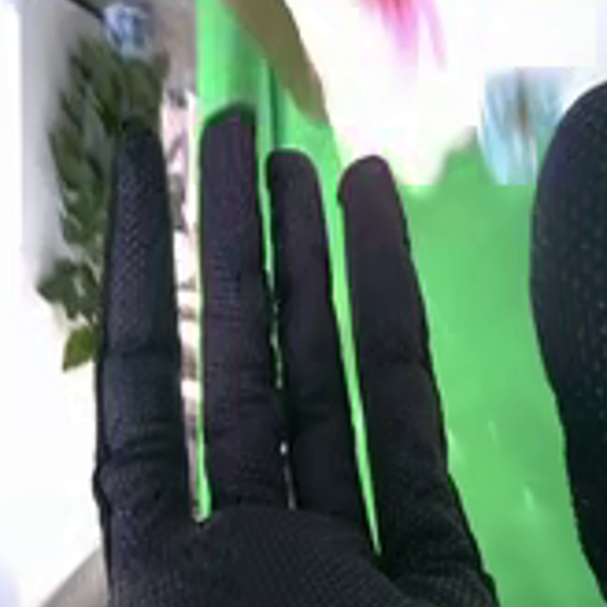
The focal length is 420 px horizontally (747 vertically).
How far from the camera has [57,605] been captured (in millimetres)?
2746

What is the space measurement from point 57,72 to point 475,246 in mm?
2644

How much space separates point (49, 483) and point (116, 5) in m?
1.827

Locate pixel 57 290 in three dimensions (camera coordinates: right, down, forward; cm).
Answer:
(-158.5, -4.7, 267.7)

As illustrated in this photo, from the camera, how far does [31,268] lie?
255.3 cm

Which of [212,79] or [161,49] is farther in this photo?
[161,49]

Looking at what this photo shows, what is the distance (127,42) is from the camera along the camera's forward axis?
9.218ft

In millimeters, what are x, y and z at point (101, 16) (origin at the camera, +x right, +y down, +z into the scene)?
(-1425, -1140, 2930)

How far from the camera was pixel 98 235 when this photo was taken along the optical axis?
8.972 feet

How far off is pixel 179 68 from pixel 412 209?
239.5 cm

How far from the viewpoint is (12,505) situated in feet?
8.259

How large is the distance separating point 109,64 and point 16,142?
2.040 feet

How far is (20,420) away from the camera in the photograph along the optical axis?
98.93 inches

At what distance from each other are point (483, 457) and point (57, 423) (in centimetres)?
264.7

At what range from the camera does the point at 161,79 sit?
283.6cm

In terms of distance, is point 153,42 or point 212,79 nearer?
point 212,79

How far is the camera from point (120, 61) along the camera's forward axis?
2.774 meters

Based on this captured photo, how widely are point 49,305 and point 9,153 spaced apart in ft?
1.869

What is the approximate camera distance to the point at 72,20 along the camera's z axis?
276.3 cm

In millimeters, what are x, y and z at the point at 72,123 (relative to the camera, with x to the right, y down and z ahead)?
(-1510, -659, 2711)
